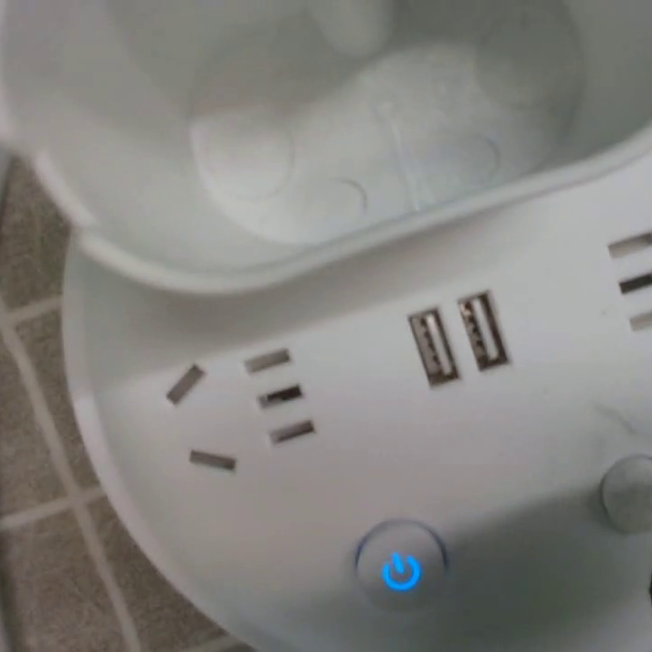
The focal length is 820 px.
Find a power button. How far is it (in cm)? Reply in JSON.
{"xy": [401, 565], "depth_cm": 14.3}
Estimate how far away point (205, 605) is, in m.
0.145
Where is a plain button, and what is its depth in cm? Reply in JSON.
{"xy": [637, 493], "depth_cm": 14.1}
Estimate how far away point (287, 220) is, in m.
0.140
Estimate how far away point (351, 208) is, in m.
0.141
